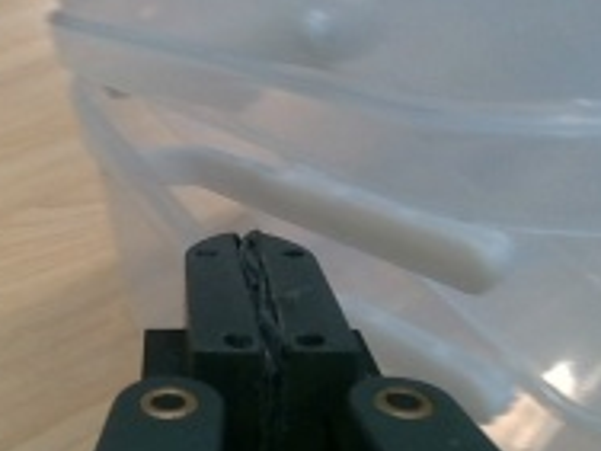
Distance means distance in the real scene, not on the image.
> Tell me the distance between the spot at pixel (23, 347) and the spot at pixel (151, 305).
~0.052 m
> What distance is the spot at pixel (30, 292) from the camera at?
~0.268 m
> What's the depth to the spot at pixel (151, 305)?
~0.255 m
